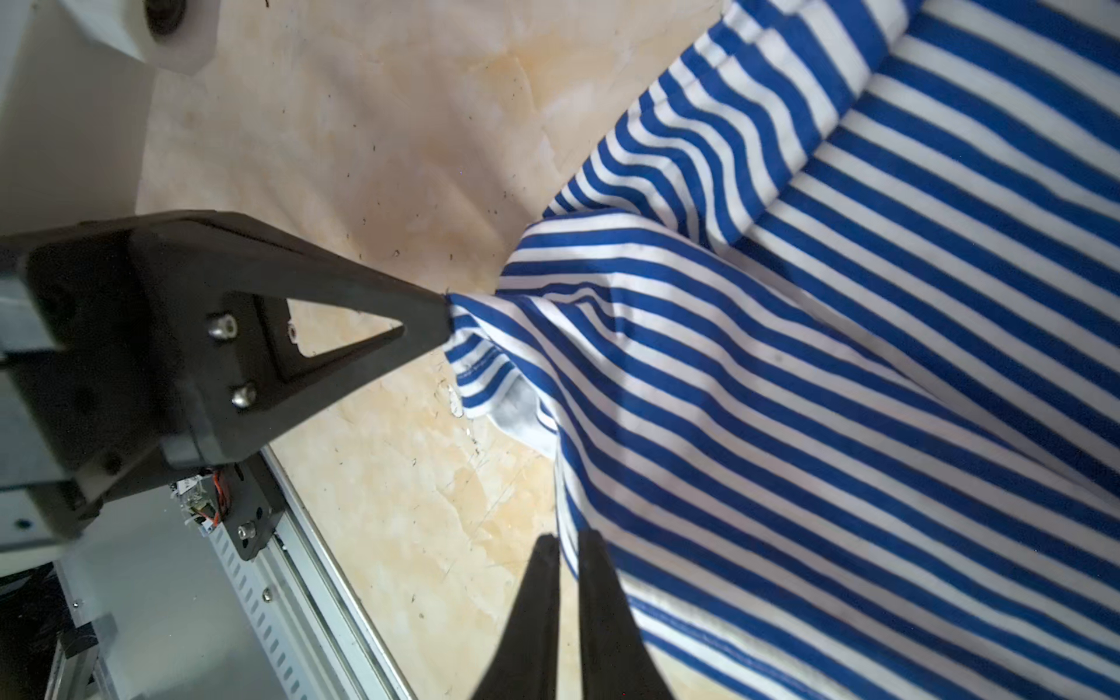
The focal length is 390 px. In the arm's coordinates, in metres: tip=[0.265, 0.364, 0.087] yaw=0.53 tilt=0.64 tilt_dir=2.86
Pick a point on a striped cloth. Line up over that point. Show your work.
Striped cloth: at (795, 331)
Spot straight below the gripper: (604, 516)
Gap right in the image ≈ 0.053 m
Gap up in the image ≈ 0.053 m
Image right, in the arm's axes = (cos(yaw), sin(yaw)) = (cos(0.53), sin(0.53)) = (0.863, 0.506)
Image up, in the arm's axes = (-sin(yaw), cos(yaw)) = (-0.506, 0.863)
Move = gap right × image right + gap up × image up = 0.053 × (0.863, 0.506) + 0.053 × (-0.506, 0.863) = (0.019, 0.073) m
Target = tip + move = (0.265, 0.364) + (0.019, 0.073) = (0.284, 0.437) m
Length of the move = √(0.019² + 0.073²) = 0.075 m
Already lined up (within 0.02 m)? 0.075 ≥ 0.02, so no
